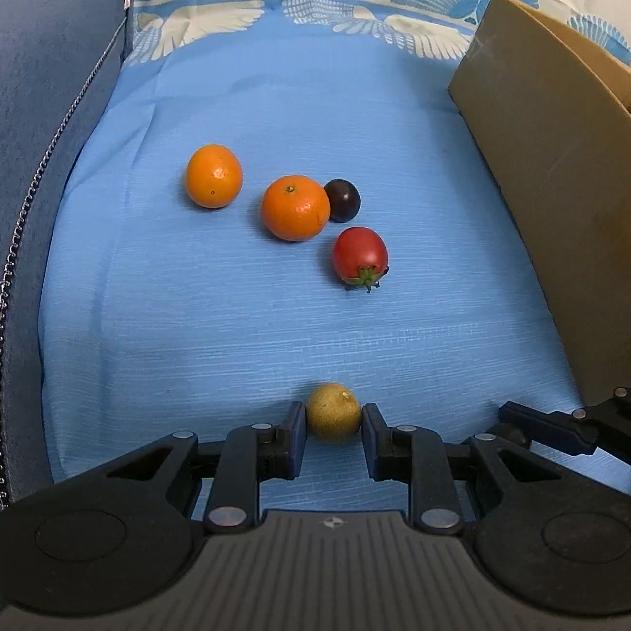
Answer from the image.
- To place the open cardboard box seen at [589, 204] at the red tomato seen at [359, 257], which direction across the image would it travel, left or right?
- Left.
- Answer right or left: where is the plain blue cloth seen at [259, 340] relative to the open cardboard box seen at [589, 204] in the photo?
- Left.
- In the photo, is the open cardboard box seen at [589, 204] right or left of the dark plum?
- Right.
